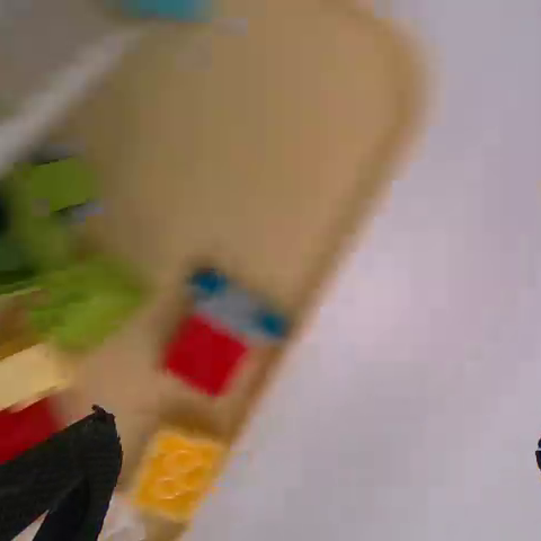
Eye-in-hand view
Prompt: gripper aperture needed for the yellow block at (x=177, y=472) (mm)?
Response: 40 mm

Prompt: The red block at (x=204, y=353) to the yellow block at (x=177, y=472), how far (mm)?
Response: 75 mm

